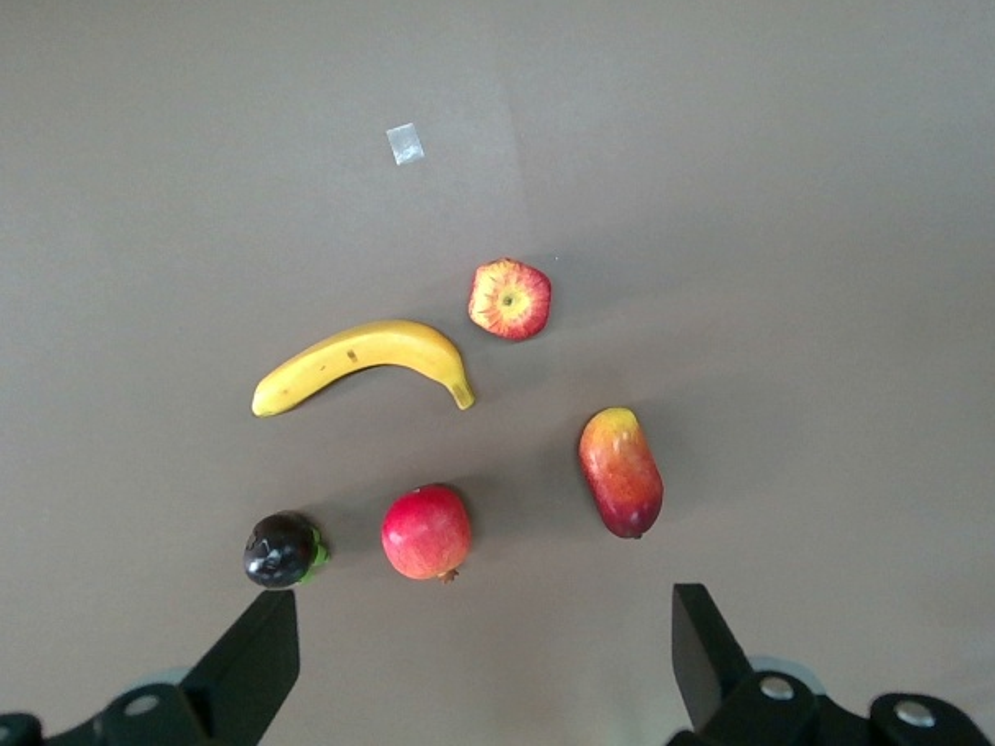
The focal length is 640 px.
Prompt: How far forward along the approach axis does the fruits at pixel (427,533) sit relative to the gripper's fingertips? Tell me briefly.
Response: Looks like 0.360 metres.

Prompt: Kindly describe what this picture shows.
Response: The picture shows several pieces of produce spread out on a plain grey surface, viewed from above, with the black fingers of a gripper at the lower edge.

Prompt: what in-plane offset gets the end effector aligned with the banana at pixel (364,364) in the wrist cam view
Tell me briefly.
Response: Shift 0.128 metres left and 0.026 metres up.

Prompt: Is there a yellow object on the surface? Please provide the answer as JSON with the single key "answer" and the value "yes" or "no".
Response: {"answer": "yes"}

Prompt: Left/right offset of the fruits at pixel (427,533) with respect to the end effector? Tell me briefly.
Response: Estimate: 0.077 metres left.

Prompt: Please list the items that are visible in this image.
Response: The image contains a banana, an apple, a mango, a pomegranate, a small dark eggplant, a small pale square piece of tape or film, and two black gripper fingers.

